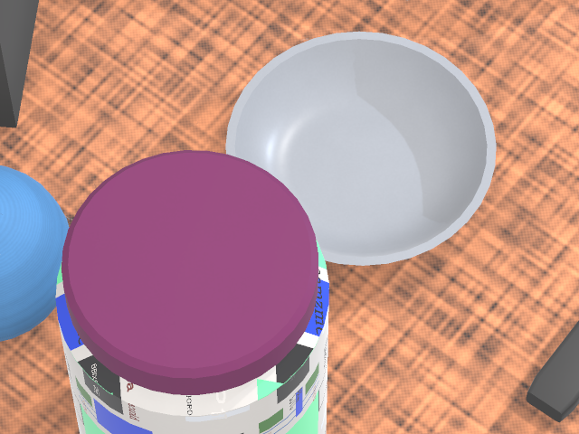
Prompt: Which of these is closer to the viewer: the bowl at (369, 143) or the jar at (194, 302)? Tell me briefly.
Response: The jar is nearer.

Prompt: Check: the surface at (193, 229) nearer than 10 in to camera? Yes or no?
Response: no

Prompt: Need to know if the surface at (290, 150) is further from the camera than the surface at (225, 378). Yes or no?
Response: yes

Prompt: Which of these is closer to the viewer: the surface at (276, 402) or the surface at (370, 166)? Tell me briefly.
Response: It looks like the surface at (276, 402) is nearer.

Prompt: quick check: the surface at (101, 335) or the surface at (355, 234) closer to cam? Tell me briefly.
Response: The surface at (101, 335) is nearer.

